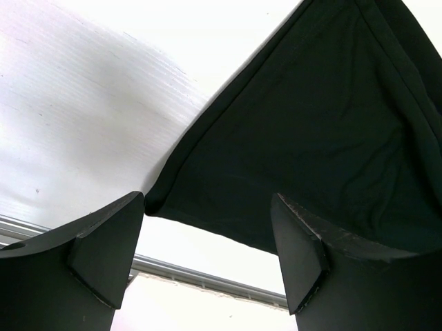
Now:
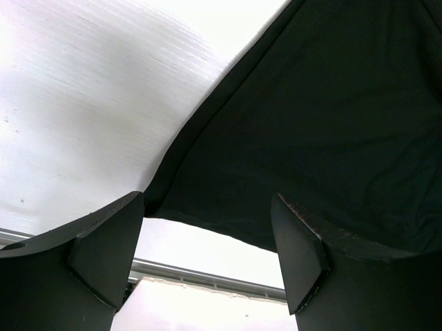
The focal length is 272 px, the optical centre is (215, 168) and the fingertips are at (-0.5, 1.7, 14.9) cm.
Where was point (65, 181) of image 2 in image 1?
[74, 176]
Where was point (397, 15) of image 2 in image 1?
[359, 48]
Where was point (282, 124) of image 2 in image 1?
[269, 133]
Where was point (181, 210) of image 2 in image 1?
[180, 210]
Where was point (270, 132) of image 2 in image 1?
[259, 140]
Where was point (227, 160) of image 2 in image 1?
[223, 164]
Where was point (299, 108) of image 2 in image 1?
[283, 120]
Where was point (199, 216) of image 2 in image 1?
[196, 215]
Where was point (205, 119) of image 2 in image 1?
[203, 129]
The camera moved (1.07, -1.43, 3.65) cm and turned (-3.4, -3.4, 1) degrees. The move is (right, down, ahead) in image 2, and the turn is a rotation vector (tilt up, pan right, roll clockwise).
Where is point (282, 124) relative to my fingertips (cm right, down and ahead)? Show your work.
In image 1: (269, 133)
Lens distortion: small
Corrected for the turn = (269, 133) rotated by (3.4, 3.4, -1) degrees = (286, 115)
Parallax in y = 115 - 124 = -9 px, too small to triangulate
Depth ≈ 22.5 cm
Right of the camera = (x - centre x) * depth / focal length = (282 - 215) * 22.5 / 272 = 5.5 cm
Down from the camera = (y - centre y) * depth / focal length = (124 - 168) * 22.5 / 272 = -3.6 cm
Offset = (right, down, depth) - fingertips = (5.5, -3.6, 22.5) - (-0.5, 1.7, 14.9) = (6.0, -5.3, 7.6) cm
Between the fingers? no
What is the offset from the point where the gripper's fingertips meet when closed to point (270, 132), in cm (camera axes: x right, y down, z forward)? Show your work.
In image 1: (259, 140)
Lens distortion: small
Corrected for the turn = (259, 140) rotated by (3.4, 3.4, -1) degrees = (276, 122)
Parallax in y = 122 - 132 = -10 px
Pixels from centre = 122 - 168 = -46 px
Depth = (focal length * move down - pixels from centre * move ahead) / parallax = (272 * (-1.43) - (-46) * 3.65) / (-10) = (-388.96 - (-167.9)) / (-10) = -221.06 / (-10) = 22.1 cm
Right of the camera = (x - centre x) * depth / focal length = (270 - 215) * 22.1 / 272 = 4.5 cm
Down from the camera = (y - centre y) * depth / focal length = (132 - 168) * 22.1 / 272 = -2.9 cm
Offset = (right, down, depth) - fingertips = (4.5, -2.9, 22.1) - (-0.5, 1.7, 14.9) = (5.0, -4.6, 7.2) cm
Between the fingers? no
